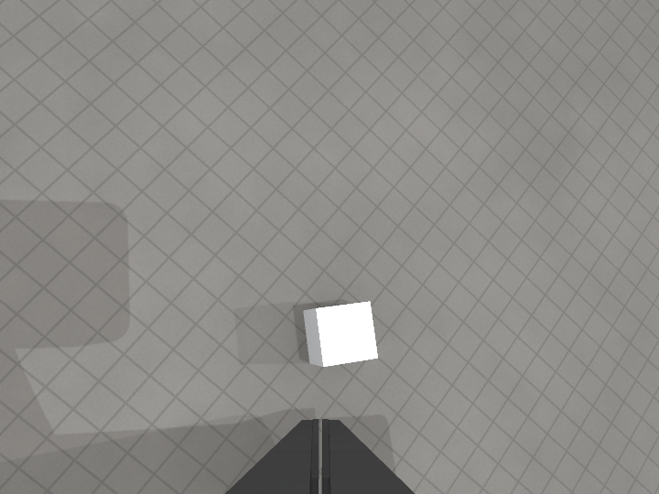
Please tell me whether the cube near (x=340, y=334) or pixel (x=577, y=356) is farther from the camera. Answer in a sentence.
My answer is pixel (x=577, y=356).
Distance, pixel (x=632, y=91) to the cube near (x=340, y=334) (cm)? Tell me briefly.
Around 18.6 centimetres, point to point.
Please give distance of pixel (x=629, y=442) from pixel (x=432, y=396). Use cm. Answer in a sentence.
That's roughly 9.1 centimetres.
